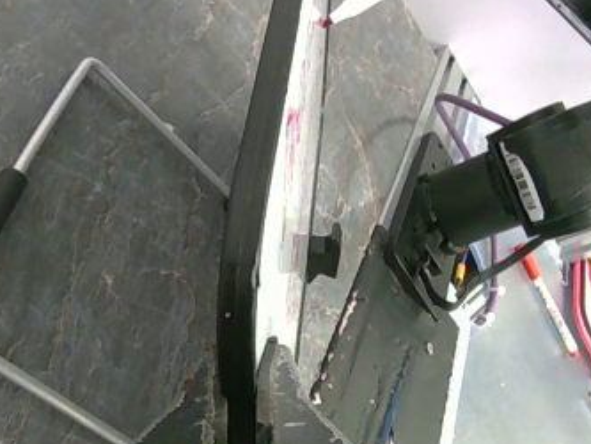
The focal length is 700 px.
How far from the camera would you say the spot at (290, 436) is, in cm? 8.7 cm
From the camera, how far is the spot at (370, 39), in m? 0.626 m
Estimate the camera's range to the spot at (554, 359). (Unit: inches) 28.8 in
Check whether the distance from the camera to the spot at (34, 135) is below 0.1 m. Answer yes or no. no
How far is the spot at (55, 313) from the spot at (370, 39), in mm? 448 mm
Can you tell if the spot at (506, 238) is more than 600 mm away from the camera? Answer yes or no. yes
